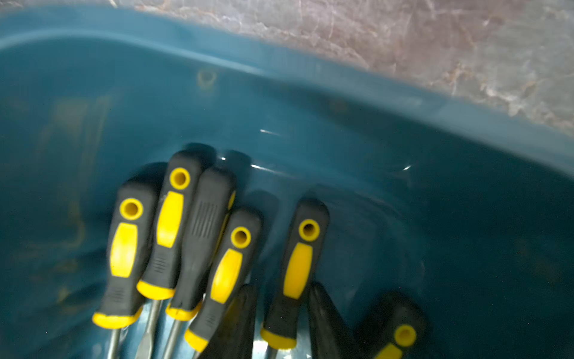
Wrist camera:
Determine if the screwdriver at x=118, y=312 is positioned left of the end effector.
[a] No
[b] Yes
b
